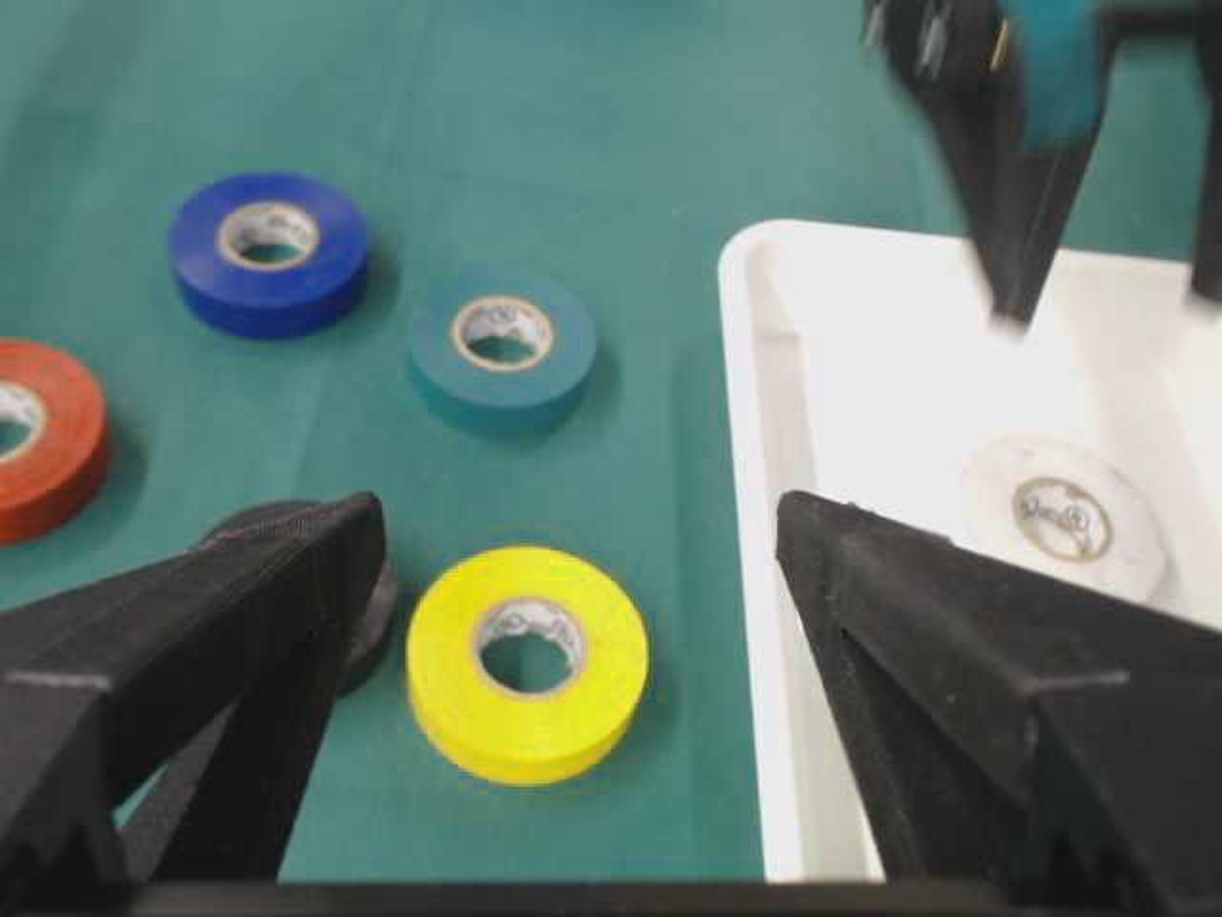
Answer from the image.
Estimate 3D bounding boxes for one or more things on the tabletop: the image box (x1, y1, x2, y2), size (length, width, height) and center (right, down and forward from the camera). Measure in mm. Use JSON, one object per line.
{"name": "yellow tape roll", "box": [407, 546, 647, 785], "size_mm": [73, 72, 18], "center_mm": [-27, 65, 386]}
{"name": "blue tape roll", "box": [409, 269, 598, 436], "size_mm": [68, 67, 18], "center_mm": [-41, -38, 463]}
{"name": "blue tape roll", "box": [168, 174, 369, 338], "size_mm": [74, 70, 18], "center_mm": [-130, -77, 476]}

